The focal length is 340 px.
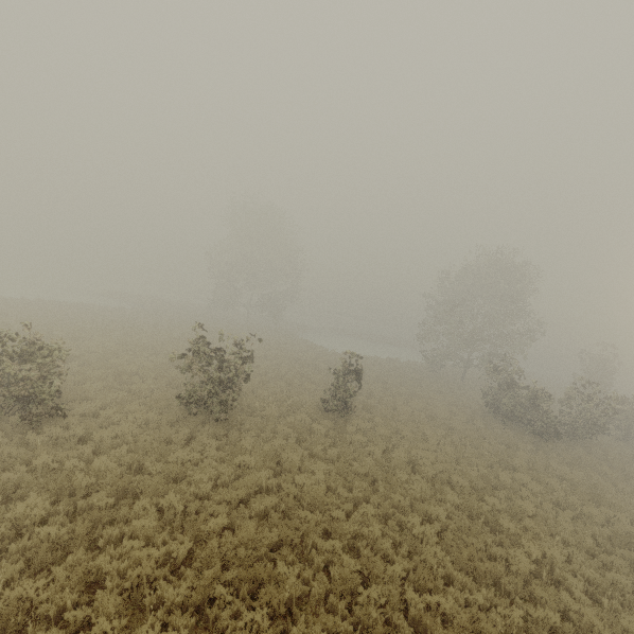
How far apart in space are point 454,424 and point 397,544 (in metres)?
12.8

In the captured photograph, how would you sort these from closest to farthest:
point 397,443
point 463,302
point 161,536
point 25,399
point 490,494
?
point 161,536
point 25,399
point 490,494
point 397,443
point 463,302

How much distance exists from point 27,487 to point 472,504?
41.4ft

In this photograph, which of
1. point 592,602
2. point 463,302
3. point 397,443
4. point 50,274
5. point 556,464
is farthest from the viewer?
point 50,274

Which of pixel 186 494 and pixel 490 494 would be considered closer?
pixel 186 494

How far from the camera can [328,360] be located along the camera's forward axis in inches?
1266

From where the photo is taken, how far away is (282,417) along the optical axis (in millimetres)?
15707

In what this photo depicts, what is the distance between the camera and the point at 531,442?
64.9 feet

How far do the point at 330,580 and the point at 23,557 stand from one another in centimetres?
606

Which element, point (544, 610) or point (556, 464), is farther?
point (556, 464)

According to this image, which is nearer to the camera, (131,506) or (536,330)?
(131,506)

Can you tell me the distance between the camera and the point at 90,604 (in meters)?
5.93

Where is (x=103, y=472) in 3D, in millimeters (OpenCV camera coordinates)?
(-5629, 4119, 9037)

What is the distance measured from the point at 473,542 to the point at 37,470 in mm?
11607

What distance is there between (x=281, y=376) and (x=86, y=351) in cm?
1131

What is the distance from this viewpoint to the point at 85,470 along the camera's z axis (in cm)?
906

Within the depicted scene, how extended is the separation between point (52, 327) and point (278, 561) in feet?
77.0

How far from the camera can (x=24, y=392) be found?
1030 centimetres

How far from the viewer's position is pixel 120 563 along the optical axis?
254 inches

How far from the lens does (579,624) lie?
718 cm

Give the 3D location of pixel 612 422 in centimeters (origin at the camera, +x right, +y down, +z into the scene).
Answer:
(2251, 806, 2515)
